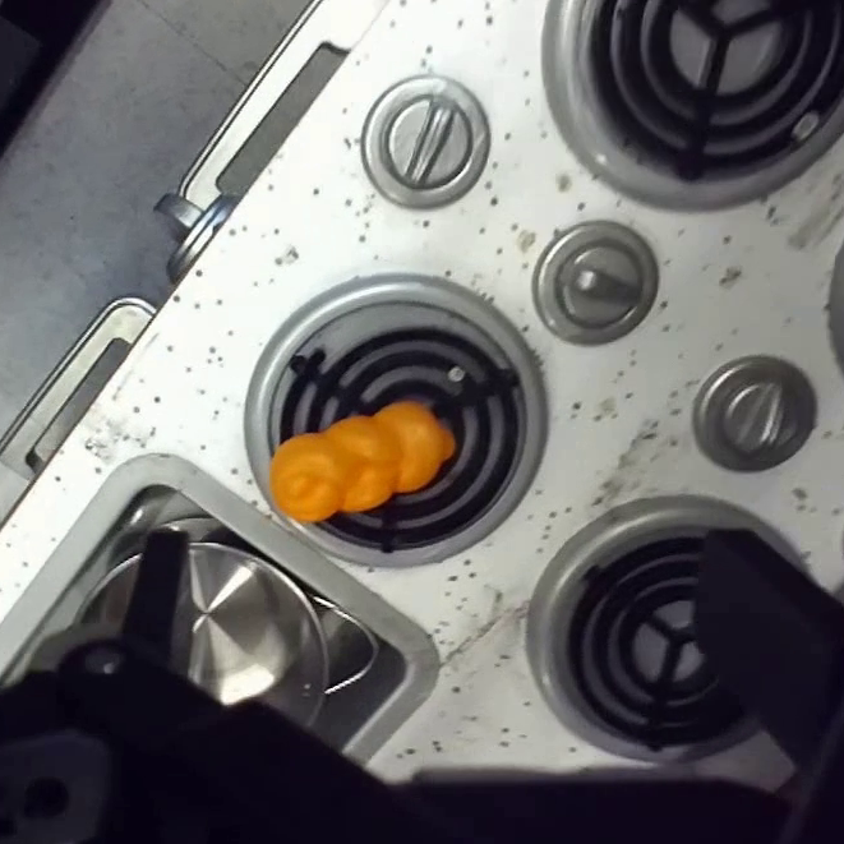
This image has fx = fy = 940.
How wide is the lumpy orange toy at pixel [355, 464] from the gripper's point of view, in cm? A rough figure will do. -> 4 centimetres
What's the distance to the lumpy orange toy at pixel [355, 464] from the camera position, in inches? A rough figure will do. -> 15 inches
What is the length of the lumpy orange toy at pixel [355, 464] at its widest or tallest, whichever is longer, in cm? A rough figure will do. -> 8 centimetres
